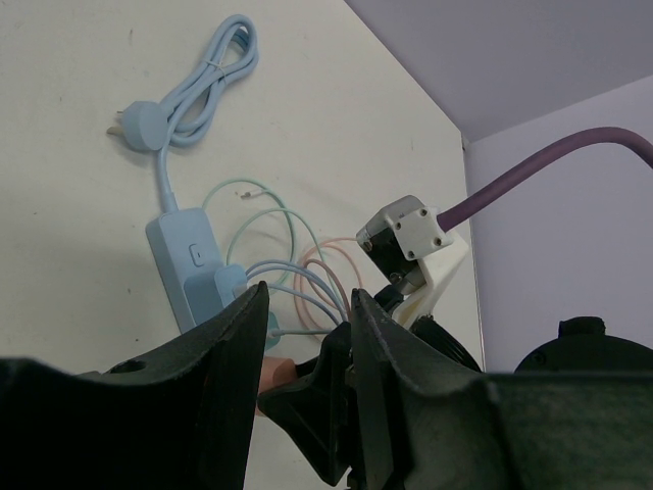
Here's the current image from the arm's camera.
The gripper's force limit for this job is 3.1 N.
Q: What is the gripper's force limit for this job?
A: 3.1 N
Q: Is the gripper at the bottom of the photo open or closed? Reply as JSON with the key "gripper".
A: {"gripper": "open"}
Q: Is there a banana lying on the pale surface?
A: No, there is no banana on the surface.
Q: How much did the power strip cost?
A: Can't tell from the photo.
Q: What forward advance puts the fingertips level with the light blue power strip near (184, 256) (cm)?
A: Around 10.9cm.
